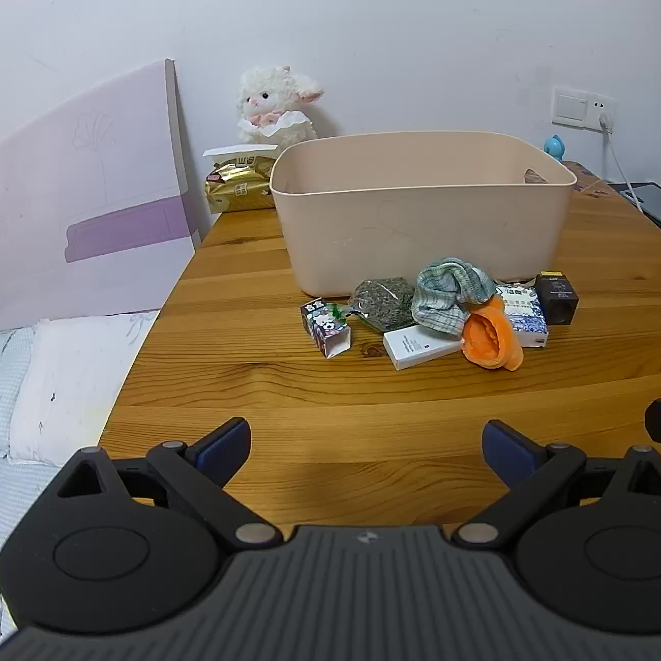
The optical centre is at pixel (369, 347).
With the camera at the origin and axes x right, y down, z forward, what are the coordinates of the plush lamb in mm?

(-165, -399, 568)

